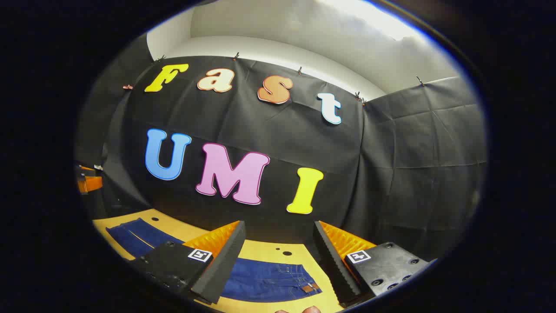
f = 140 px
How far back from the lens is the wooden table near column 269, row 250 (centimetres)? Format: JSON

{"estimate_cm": 60.5}

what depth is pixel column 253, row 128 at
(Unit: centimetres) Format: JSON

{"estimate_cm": 75.8}

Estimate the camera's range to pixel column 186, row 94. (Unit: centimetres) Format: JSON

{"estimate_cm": 66.5}

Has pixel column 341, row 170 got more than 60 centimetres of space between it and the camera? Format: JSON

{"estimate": true}

